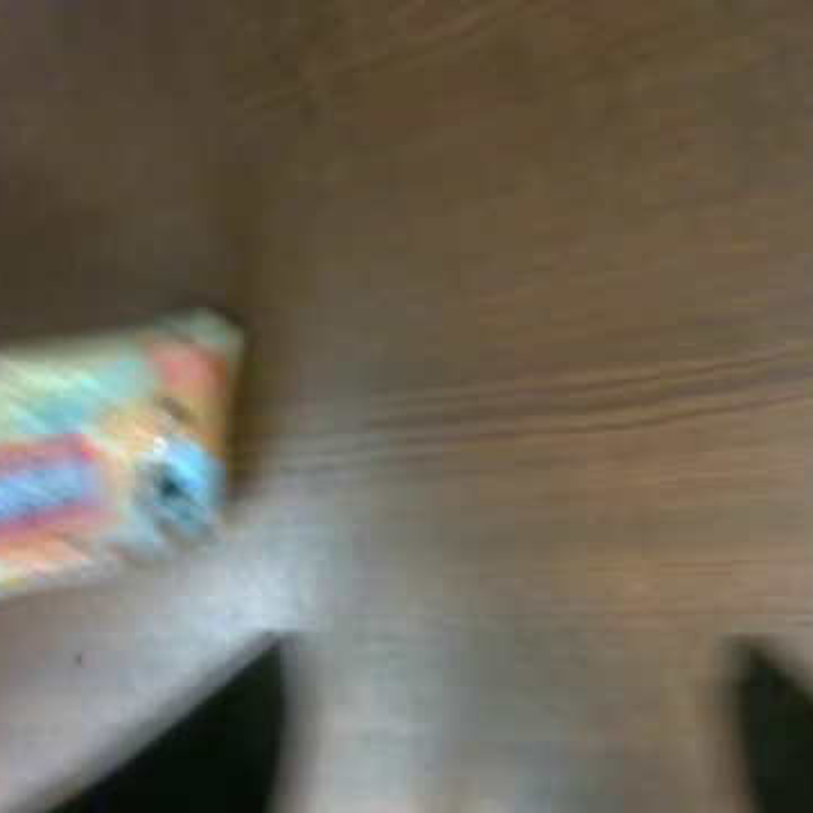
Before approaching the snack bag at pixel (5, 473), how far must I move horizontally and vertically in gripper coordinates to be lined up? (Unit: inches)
10.2 to the left, then 4.5 down
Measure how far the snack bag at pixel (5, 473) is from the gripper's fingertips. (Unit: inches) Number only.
14.9
